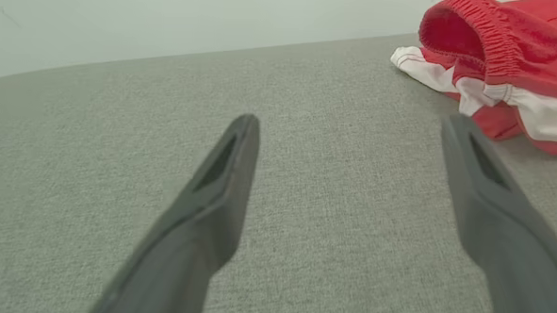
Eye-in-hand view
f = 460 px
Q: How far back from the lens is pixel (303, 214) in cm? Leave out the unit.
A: 27.7
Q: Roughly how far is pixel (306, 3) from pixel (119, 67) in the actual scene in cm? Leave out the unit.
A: 28.8
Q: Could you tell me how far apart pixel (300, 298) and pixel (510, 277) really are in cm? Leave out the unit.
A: 17.8
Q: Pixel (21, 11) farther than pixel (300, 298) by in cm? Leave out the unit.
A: 42.4
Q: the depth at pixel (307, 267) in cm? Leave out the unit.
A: 25.1
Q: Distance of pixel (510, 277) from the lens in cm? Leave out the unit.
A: 6.9
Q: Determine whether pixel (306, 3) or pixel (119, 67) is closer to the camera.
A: pixel (119, 67)
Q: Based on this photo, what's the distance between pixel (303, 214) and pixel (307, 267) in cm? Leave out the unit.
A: 3.6
